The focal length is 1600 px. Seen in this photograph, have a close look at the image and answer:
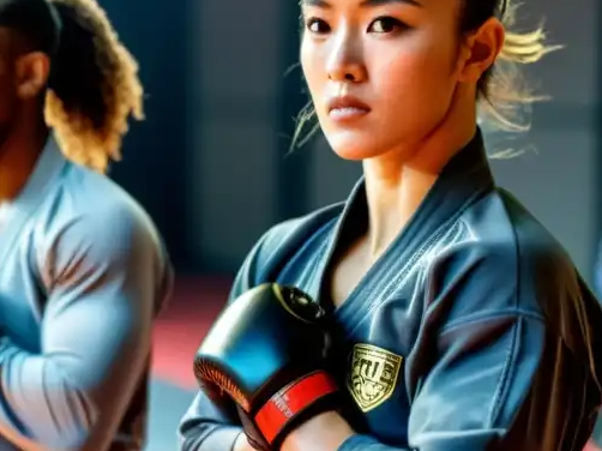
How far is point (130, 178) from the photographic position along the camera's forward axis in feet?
45.3

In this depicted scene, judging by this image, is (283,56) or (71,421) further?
(283,56)

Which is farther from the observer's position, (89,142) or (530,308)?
(89,142)

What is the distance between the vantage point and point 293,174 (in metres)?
13.0

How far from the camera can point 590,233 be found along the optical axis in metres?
10.7

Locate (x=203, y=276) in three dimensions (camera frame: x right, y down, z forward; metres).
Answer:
(-0.84, 0.44, 13.72)

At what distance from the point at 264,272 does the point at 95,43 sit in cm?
109

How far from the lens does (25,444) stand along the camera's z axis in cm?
262

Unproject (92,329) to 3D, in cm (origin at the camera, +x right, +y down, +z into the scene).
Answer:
(-35, 17, 266)

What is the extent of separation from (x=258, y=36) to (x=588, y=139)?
11.3 feet

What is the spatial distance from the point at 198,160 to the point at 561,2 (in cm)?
426

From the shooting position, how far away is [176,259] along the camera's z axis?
46.2 feet

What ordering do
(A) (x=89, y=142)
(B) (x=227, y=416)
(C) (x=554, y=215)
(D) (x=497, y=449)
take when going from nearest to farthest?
(D) (x=497, y=449) → (B) (x=227, y=416) → (A) (x=89, y=142) → (C) (x=554, y=215)

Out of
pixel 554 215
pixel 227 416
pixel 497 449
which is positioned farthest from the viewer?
pixel 554 215

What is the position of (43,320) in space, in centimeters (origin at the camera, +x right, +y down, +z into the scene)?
(-44, 16, 271)

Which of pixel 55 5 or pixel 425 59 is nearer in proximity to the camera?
pixel 425 59

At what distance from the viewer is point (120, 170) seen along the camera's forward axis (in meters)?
13.7

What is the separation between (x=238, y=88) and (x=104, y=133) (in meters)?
10.4

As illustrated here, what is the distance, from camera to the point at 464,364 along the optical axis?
1748 mm

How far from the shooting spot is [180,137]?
13.9 meters

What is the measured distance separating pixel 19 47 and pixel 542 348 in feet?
4.57

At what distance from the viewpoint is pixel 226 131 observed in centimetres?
1368

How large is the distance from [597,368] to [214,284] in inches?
443
